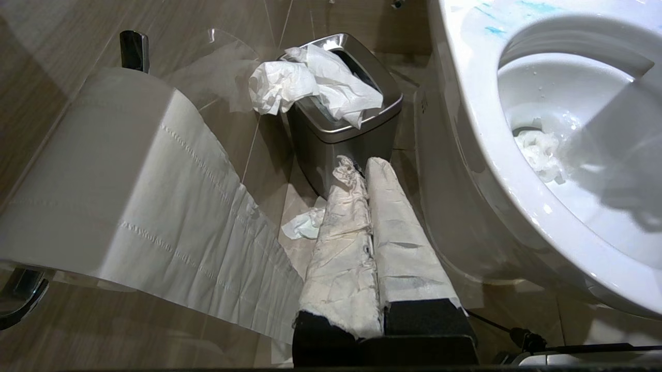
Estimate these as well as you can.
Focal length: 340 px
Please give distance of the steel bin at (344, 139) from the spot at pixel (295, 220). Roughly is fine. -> Looks like 11 in.
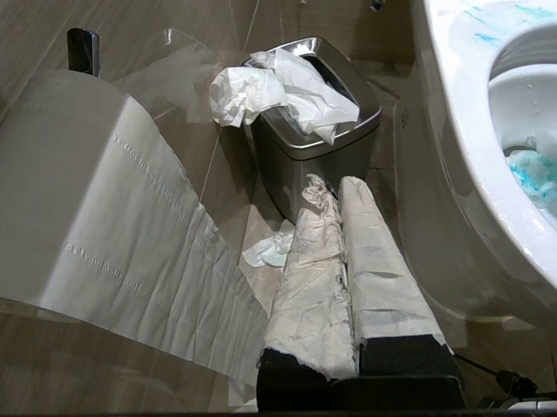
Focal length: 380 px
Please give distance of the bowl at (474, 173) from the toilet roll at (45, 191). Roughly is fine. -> Looks like 13 in.
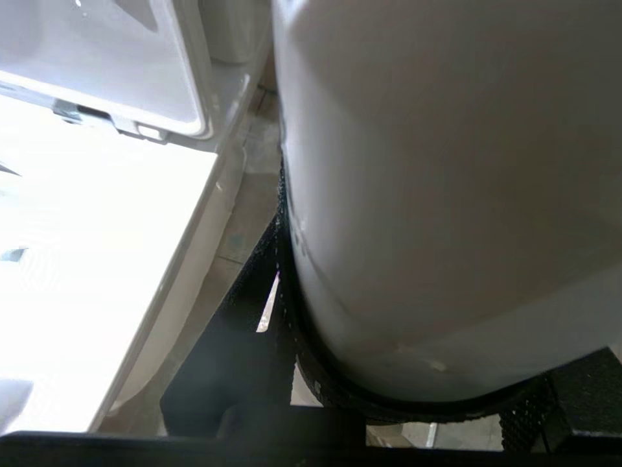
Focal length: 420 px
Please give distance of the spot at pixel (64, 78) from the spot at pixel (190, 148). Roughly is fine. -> Looks like 4 in.
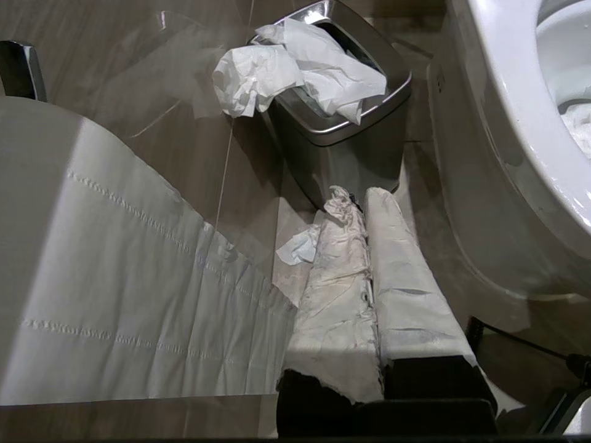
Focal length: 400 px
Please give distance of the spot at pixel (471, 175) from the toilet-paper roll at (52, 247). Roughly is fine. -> Looks like 23 in.
